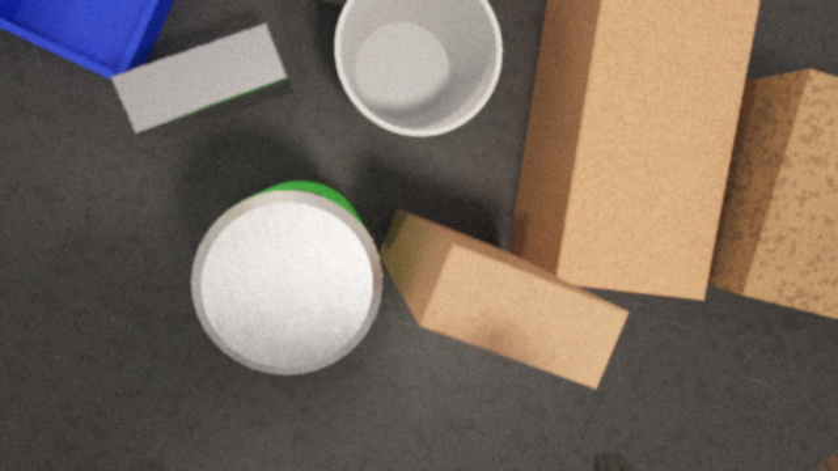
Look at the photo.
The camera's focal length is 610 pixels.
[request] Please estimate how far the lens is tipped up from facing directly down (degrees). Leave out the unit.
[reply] 11
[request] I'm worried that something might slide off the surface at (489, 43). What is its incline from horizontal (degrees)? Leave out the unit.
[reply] 86
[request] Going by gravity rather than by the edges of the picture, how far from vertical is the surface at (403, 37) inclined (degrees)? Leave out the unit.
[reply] 90
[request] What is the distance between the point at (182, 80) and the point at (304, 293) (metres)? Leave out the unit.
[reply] 0.12
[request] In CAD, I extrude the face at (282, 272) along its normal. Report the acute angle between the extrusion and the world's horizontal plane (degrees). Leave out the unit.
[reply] 90
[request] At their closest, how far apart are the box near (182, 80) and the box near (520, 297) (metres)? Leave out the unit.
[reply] 0.08
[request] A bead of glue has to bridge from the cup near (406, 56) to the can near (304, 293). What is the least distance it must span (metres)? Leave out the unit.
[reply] 0.04
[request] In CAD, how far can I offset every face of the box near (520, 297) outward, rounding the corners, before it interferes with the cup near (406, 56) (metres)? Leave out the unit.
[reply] 0.04
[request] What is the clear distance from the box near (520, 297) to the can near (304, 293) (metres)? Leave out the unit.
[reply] 0.01
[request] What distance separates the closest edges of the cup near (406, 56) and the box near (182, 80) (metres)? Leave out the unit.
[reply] 0.02
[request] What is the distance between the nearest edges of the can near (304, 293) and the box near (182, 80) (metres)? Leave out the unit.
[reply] 0.04
